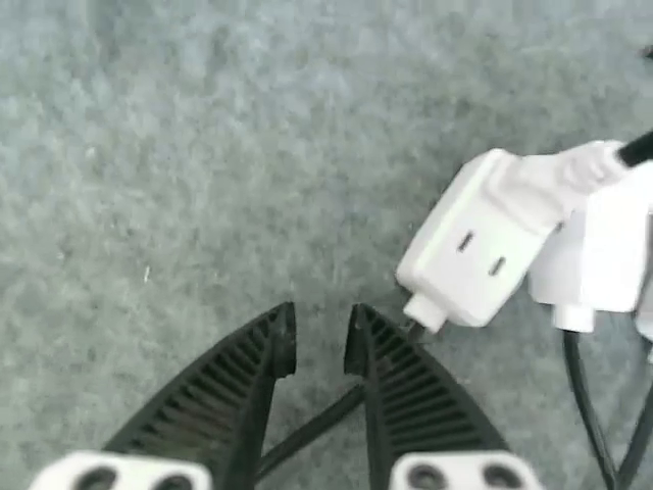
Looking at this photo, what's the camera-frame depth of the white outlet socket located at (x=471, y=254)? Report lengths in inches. about 5.3 inches
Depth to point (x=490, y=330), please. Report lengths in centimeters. about 15.5 centimeters
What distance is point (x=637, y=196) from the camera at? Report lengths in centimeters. about 13.8 centimeters
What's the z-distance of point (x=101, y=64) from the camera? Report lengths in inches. about 5.4 inches
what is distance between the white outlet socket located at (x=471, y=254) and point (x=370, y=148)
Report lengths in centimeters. about 4.8 centimeters
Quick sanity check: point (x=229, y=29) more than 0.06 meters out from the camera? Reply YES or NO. YES
